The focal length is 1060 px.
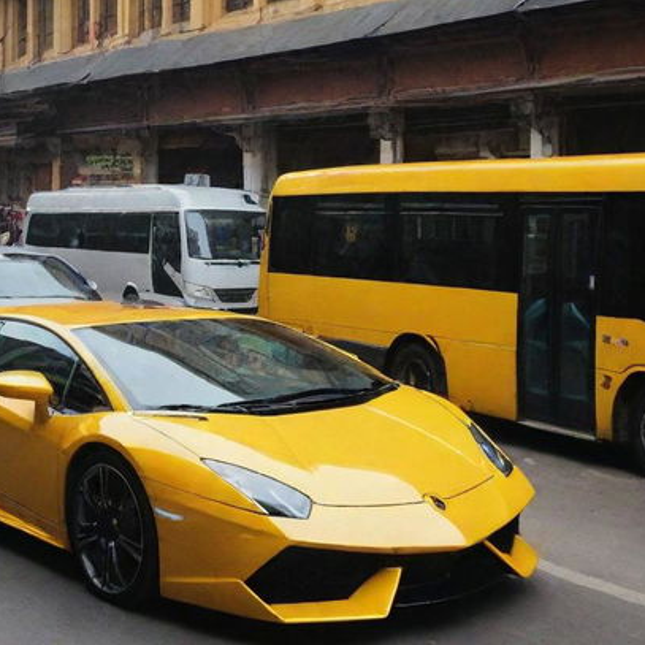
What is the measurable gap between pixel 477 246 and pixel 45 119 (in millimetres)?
22653

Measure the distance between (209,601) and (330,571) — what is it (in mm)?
529

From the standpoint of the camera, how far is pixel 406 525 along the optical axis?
4275 millimetres

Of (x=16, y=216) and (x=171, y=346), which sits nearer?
(x=171, y=346)

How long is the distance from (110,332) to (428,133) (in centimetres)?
1472

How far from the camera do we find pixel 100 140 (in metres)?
28.2

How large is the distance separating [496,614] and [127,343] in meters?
2.25

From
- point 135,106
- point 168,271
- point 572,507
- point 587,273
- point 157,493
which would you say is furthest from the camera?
point 135,106

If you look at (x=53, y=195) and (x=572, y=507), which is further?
(x=53, y=195)

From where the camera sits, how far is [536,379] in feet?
29.2

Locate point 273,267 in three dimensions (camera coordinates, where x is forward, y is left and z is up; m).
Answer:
(12.33, 0.58, 0.65)

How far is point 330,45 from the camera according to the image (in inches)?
741

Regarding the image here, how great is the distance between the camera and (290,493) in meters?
4.27

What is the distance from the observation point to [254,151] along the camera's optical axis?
2271cm

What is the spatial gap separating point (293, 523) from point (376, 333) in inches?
259

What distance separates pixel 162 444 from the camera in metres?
4.57

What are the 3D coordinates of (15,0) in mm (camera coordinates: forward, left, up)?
(32735, 9768, 10206)

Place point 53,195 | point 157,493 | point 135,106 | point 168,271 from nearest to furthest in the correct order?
point 157,493 → point 168,271 → point 53,195 → point 135,106

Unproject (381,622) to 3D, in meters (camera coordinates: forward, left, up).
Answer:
(4.48, -0.24, -1.24)

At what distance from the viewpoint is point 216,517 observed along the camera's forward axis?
4.27 m

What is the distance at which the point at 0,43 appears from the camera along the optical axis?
109 feet

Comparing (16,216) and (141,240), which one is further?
(16,216)

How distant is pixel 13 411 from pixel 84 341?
50 centimetres
